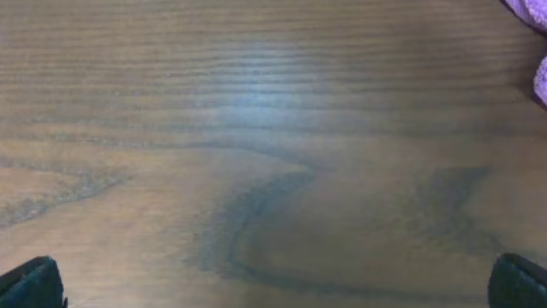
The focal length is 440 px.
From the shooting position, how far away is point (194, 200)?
189 mm

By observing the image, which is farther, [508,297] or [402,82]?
[402,82]

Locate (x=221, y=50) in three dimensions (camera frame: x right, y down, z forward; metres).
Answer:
(-0.026, -0.052, 0.218)

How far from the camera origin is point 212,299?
0.571 ft

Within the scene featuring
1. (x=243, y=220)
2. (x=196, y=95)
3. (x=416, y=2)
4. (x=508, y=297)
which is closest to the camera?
(x=508, y=297)

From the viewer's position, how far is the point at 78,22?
22.4 cm

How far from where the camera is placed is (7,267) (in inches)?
6.99

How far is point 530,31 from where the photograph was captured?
0.223m

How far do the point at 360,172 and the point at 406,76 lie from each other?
5.6 centimetres

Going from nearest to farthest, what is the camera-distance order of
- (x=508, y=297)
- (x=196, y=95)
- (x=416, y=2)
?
(x=508, y=297)
(x=196, y=95)
(x=416, y=2)

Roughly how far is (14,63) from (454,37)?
22.2 centimetres

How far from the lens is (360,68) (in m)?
0.214

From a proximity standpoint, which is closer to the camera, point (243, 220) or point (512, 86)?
point (243, 220)

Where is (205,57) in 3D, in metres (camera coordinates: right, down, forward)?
(-0.034, -0.048, 0.216)

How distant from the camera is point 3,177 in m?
0.192

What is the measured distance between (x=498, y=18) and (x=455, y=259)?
0.428ft

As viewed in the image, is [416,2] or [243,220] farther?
[416,2]

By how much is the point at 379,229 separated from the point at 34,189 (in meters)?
0.148

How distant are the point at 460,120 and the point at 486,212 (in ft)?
0.143

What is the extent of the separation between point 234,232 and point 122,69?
0.322 ft

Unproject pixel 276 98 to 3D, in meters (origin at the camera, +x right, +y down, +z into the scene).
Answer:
(0.001, -0.027, 0.208)

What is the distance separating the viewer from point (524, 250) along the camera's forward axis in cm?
18.1

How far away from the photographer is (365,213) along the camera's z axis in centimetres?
18.7
